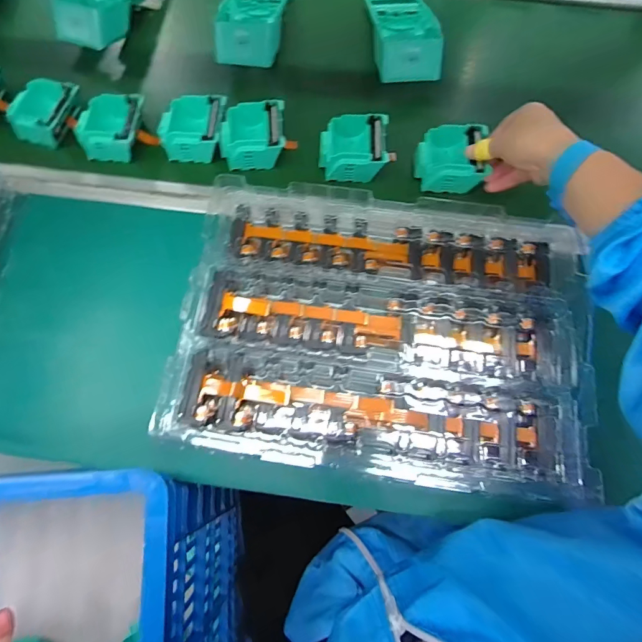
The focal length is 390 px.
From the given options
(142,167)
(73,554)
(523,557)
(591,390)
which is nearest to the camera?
(523,557)

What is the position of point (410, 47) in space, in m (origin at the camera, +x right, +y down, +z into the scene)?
(0.119, -0.363, 0.511)

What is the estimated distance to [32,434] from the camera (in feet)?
1.541

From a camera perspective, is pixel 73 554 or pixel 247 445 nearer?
pixel 247 445

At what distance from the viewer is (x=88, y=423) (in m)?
0.513

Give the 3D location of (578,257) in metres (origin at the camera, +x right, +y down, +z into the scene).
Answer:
(0.256, -0.063, 0.383)

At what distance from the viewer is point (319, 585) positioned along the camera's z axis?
0.451 meters

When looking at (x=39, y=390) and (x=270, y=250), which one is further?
(x=39, y=390)

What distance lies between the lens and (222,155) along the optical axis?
49.0 centimetres

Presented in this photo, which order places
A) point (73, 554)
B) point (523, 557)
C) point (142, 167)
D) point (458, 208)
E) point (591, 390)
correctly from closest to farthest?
point (523, 557) → point (591, 390) → point (458, 208) → point (142, 167) → point (73, 554)

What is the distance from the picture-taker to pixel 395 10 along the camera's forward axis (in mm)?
580

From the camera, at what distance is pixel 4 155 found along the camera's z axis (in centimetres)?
56.1

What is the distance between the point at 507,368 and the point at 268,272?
0.840 feet

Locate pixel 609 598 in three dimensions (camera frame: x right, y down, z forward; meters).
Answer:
(0.157, 0.151, 0.209)

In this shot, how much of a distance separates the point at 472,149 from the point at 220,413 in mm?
411

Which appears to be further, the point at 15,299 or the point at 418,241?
the point at 15,299

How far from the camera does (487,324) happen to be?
388 millimetres

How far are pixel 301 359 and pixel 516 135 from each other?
0.331 metres

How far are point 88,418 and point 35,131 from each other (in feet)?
1.235

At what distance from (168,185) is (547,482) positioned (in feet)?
1.739

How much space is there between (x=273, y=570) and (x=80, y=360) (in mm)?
488

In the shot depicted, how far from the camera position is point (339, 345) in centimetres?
38.0

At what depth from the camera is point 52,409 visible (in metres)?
0.486
